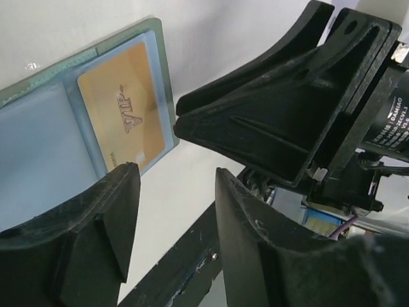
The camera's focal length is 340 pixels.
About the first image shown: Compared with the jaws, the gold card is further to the left in the image.
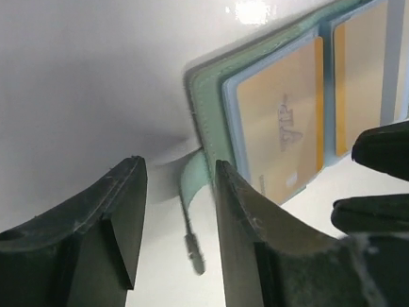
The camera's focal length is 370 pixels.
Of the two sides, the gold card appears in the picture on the right.
